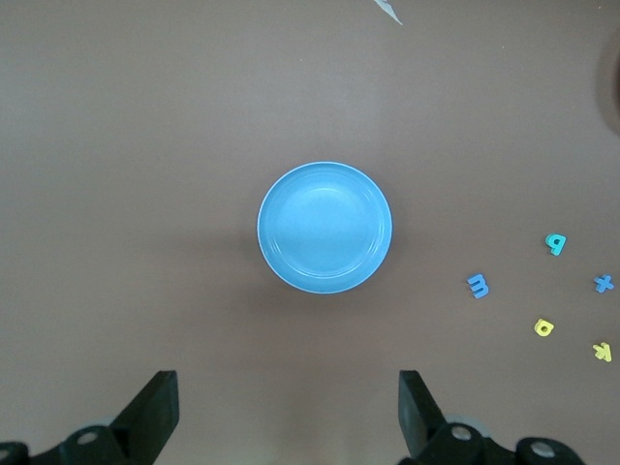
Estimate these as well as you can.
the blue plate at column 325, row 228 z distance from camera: 570 mm
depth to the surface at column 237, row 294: 594 mm
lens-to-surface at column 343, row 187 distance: 558 mm
